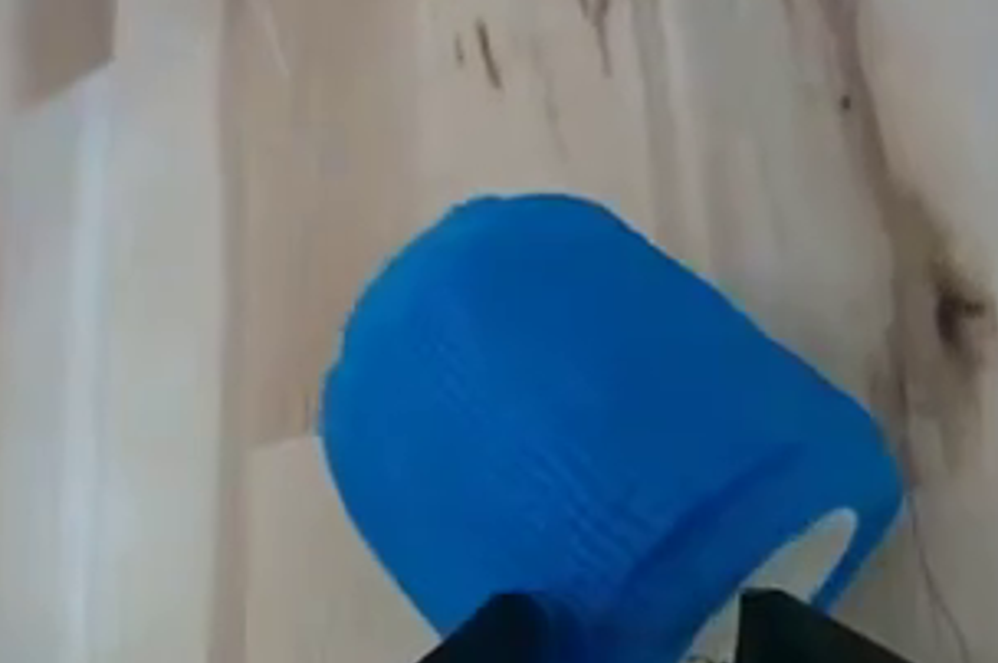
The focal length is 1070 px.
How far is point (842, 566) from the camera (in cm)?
12.9
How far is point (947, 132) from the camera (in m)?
0.15
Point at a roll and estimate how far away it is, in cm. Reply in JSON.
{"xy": [602, 461], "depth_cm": 10.8}
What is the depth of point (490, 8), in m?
0.20
